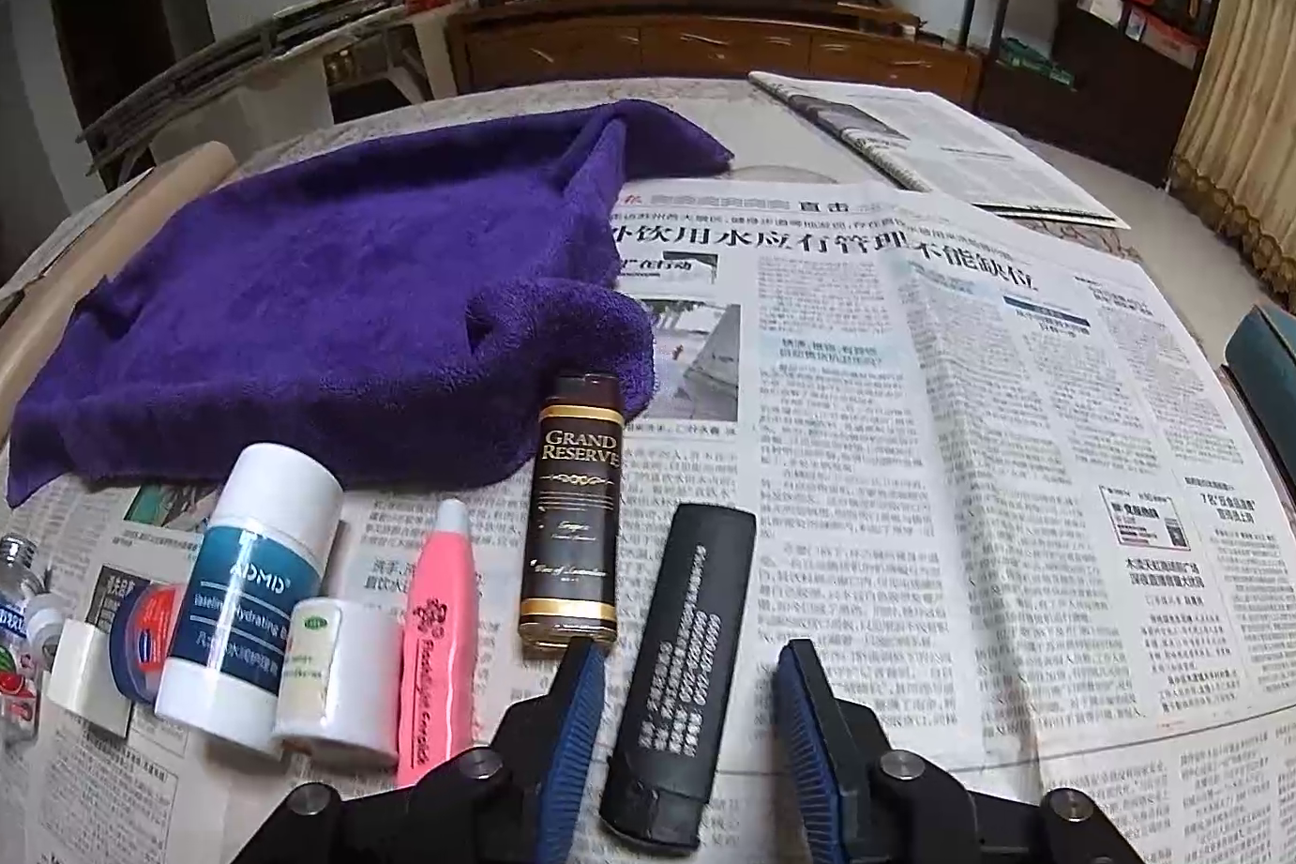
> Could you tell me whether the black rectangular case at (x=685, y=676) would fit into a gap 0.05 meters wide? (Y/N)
Y
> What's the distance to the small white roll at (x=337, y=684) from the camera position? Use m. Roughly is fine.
0.10 meters or so.
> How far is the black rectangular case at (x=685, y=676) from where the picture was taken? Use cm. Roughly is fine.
12 centimeters or so.
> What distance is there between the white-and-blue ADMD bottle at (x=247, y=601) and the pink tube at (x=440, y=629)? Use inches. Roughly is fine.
Close to 2 inches.
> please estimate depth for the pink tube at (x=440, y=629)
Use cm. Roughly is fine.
That's 12 centimeters.
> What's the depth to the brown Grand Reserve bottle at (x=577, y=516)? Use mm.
Maybe 136 millimeters.
